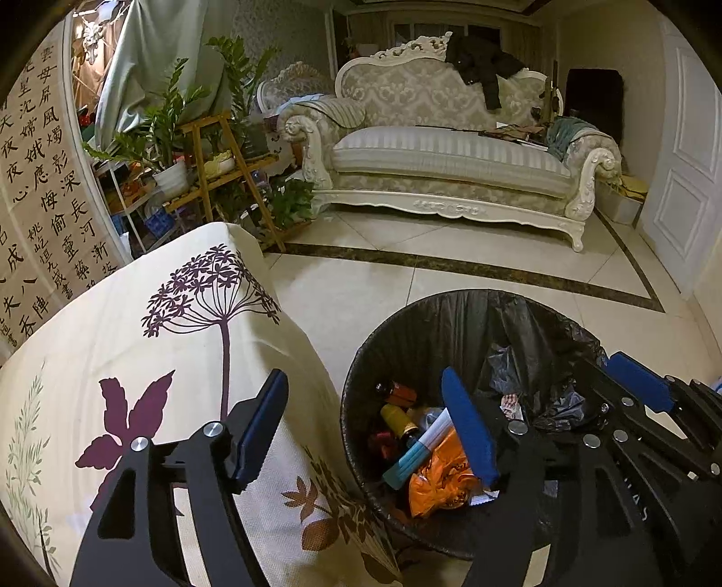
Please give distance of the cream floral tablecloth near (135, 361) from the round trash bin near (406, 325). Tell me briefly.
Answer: Approximately 26 centimetres.
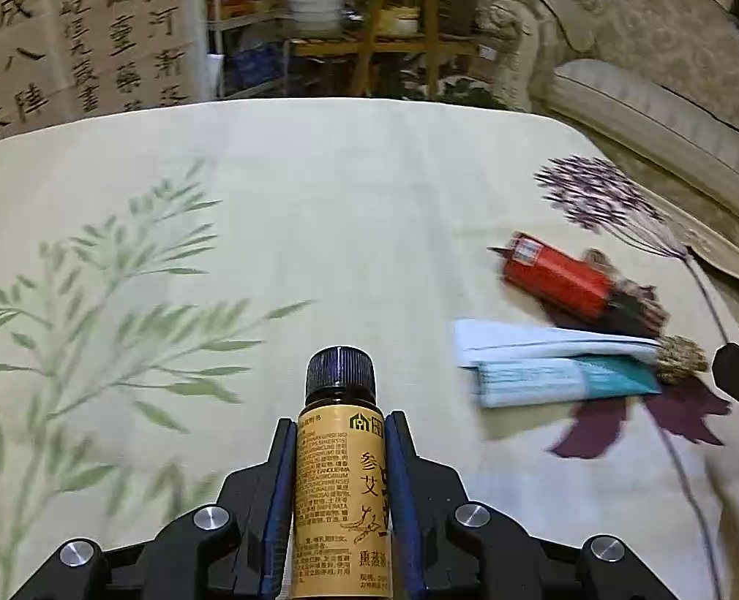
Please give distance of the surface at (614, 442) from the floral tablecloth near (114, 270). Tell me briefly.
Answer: Approximately 24 centimetres.
